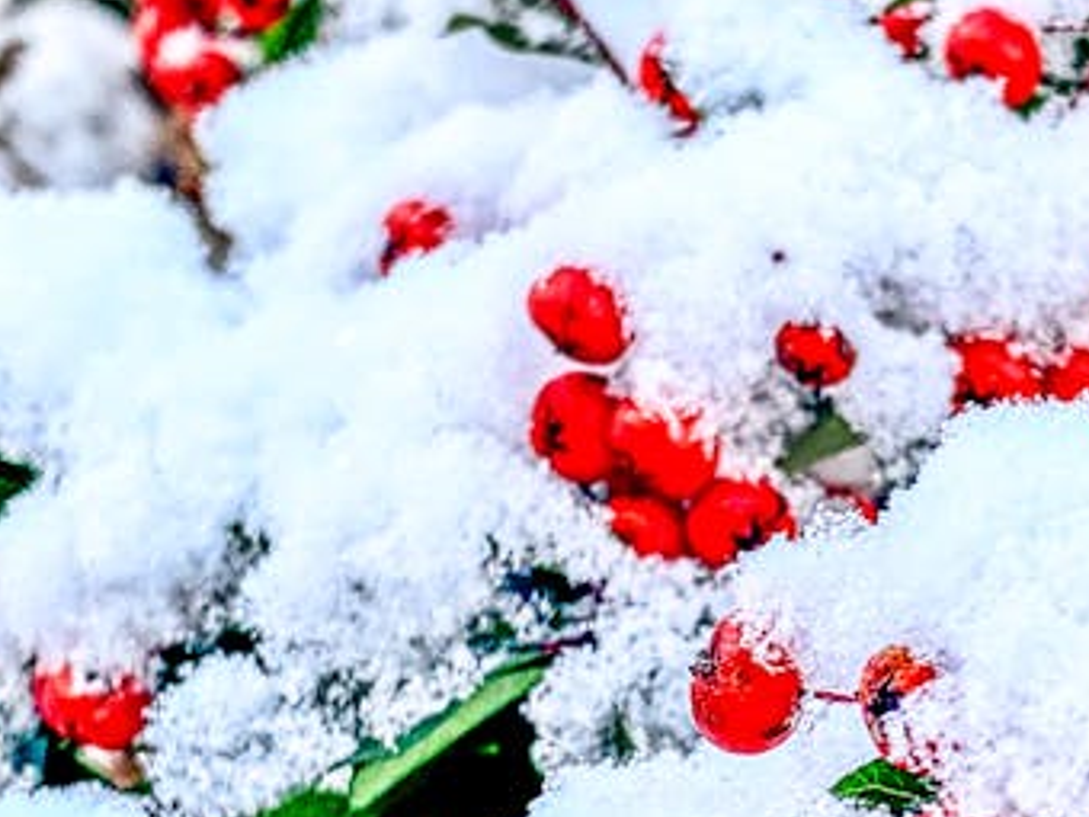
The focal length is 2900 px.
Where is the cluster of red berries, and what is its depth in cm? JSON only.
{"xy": [638, 440], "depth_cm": 16.4}
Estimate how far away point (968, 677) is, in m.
0.12
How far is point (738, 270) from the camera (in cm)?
17.2
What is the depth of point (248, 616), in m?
0.17
